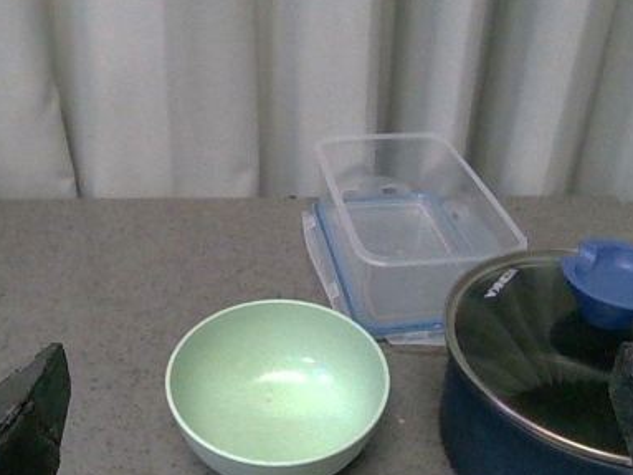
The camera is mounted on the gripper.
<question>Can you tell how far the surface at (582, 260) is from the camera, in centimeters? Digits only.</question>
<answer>36.4</answer>
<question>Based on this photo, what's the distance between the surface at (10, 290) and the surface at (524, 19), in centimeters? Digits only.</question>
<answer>53.4</answer>
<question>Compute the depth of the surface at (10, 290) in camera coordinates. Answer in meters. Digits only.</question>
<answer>0.546</answer>
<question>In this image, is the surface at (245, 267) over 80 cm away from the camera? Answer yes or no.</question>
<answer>No.</answer>
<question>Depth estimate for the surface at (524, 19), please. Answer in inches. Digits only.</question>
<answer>25.0</answer>
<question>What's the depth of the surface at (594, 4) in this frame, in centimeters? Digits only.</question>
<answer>61.1</answer>
